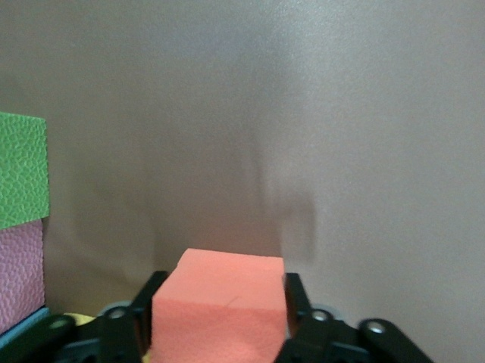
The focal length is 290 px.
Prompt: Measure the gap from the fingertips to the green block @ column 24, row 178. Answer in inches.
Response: around 5.2 in

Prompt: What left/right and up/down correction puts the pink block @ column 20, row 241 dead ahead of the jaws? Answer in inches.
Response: 4.8 in left, then 1.1 in up

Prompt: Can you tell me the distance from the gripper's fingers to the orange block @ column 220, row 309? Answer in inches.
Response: around 1.8 in

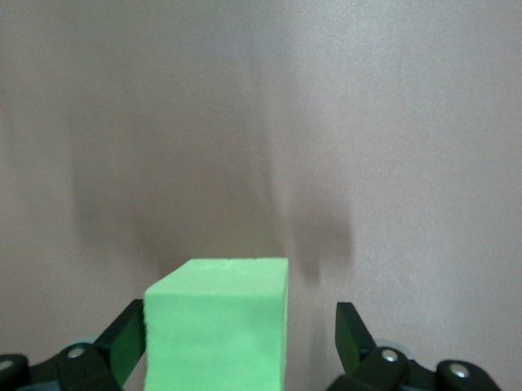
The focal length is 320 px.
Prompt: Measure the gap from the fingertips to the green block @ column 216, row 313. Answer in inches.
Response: around 1.7 in

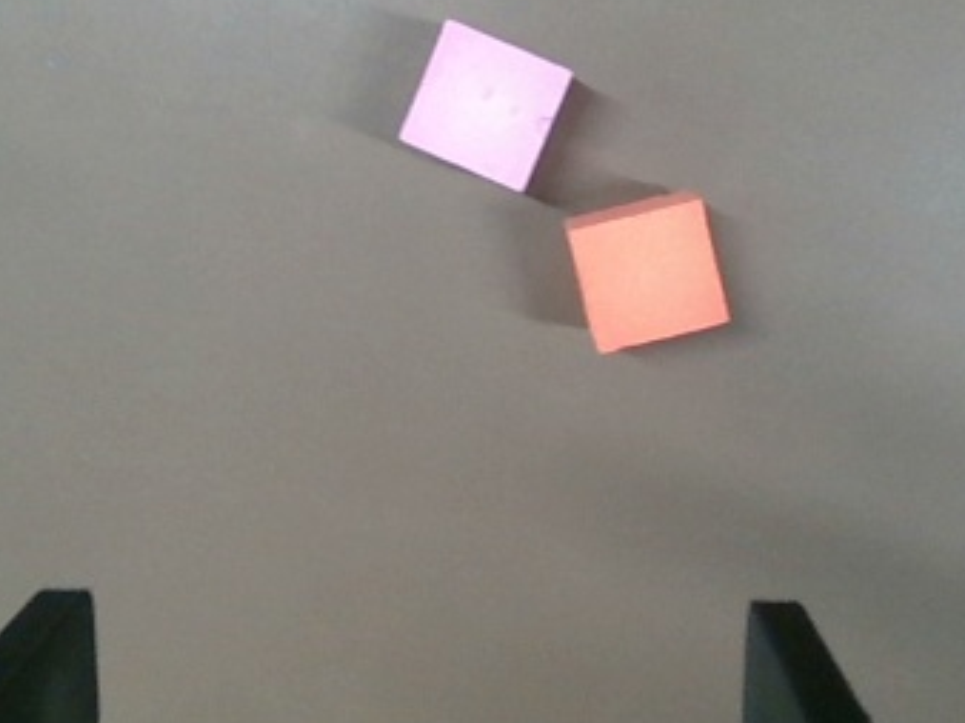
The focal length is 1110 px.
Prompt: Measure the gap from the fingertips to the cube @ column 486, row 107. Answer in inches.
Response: around 14.2 in

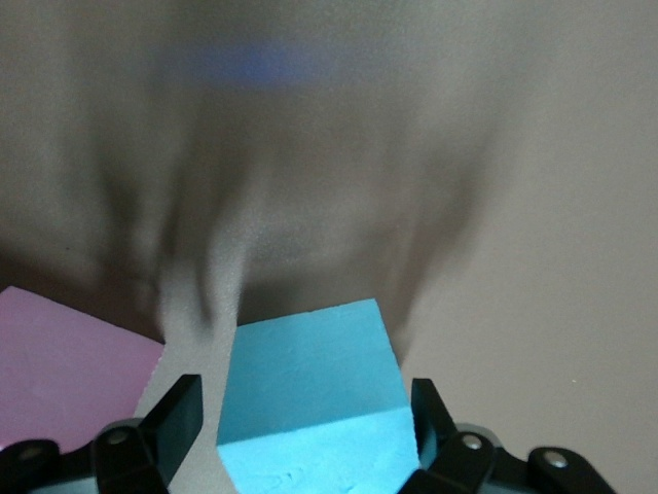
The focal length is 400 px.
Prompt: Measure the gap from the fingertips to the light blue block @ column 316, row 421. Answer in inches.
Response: around 1.8 in

